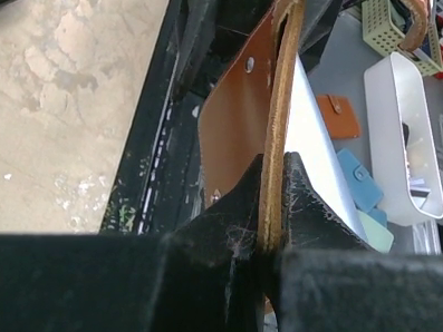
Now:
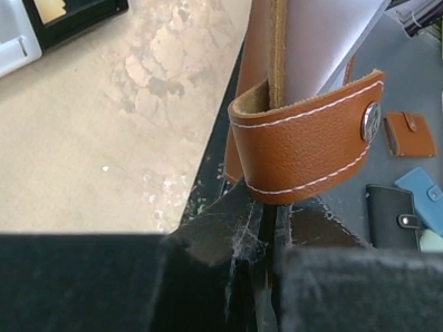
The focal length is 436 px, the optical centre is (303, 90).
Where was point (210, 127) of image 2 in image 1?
[129, 121]
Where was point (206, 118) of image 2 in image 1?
[124, 112]
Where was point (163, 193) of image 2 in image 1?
[79, 197]
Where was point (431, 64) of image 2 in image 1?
[352, 45]
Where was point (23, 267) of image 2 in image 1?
on the gripper
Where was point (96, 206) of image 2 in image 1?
out of view
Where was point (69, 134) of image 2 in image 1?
out of view
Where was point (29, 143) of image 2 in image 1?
out of view
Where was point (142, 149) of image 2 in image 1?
[51, 151]
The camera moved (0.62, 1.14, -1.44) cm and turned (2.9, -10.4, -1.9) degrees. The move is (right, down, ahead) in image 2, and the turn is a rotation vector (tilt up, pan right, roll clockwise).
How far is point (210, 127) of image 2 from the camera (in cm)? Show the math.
Same point in image 1: (129, 121)
Lens distortion: small
Without the rotation = (129, 121) rotated by (-2.9, 10.4, 1.9) degrees = (214, 137)
Parallax in y = 137 - 127 = 10 px
Pixels from centre = 137 - 90 = 47 px
Depth = (focal length · move down - pixels from centre · move ahead) / parallax = (436 · 1.14 - 47 · (-1.44)) / 10 = (497.04 - (-67.68)) / 10 = 564.72 / 10 = 56.5 cm
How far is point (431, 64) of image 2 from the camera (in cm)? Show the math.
Same point in image 1: (352, 45)
Lens distortion: small
Without the rotation = (352, 45) rotated by (-2.9, 10.4, 1.9) degrees = (436, 69)
Parallax in x = 436 - 431 = 5 px, too small to triangulate
Depth by eye ≈ 93.6 cm
